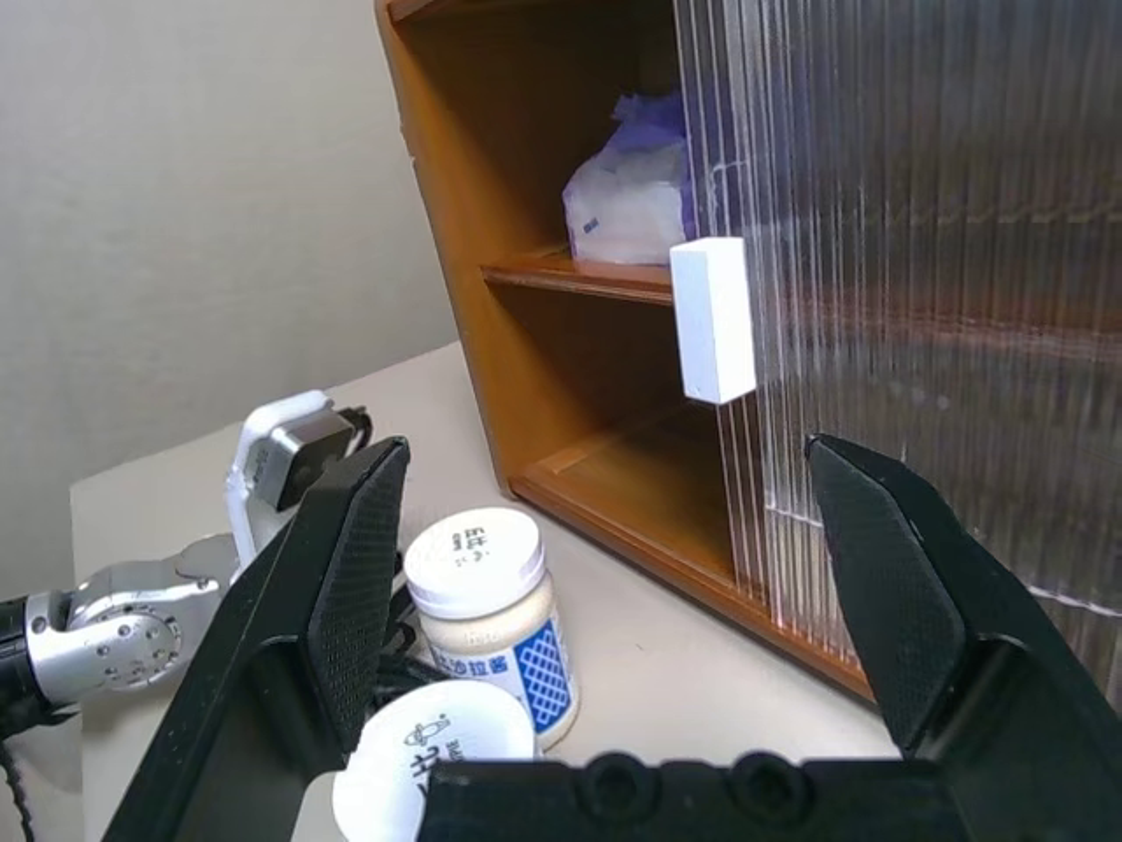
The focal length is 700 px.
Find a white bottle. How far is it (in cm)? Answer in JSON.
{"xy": [481, 583], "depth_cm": 25.7}
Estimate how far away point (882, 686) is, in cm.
8.3
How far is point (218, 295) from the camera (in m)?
0.936
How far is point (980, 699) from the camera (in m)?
0.069
